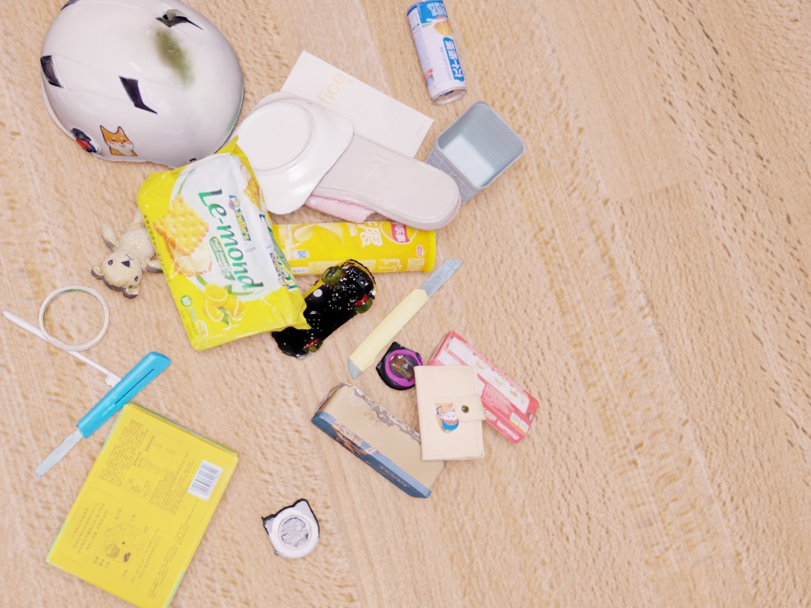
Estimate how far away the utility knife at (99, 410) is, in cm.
98.2
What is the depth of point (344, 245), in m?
0.977
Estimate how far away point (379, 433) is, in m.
0.943
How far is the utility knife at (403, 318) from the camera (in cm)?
103.3
